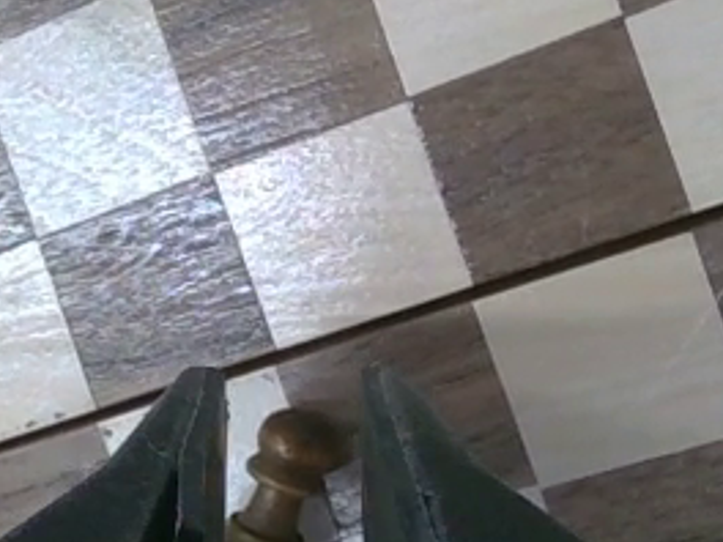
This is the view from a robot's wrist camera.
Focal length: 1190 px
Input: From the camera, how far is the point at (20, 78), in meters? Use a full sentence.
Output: The estimated depth of the point at (20, 78) from the camera is 0.178 meters.
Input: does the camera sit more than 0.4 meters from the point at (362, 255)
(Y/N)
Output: N
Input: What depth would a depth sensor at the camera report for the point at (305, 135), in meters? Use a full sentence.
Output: In camera coordinates, the point at (305, 135) has a depth of 0.169 meters.
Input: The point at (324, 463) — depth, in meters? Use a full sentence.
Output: The camera depth at the point at (324, 463) is 0.170 meters.
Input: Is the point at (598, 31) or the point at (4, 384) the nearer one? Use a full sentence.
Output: Of the point at (598, 31) and the point at (4, 384), the lower depth value goes to the point at (598, 31).
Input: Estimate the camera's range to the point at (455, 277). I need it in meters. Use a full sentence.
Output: From the viewpoint of this photo, the point at (455, 277) is 0.167 meters away.
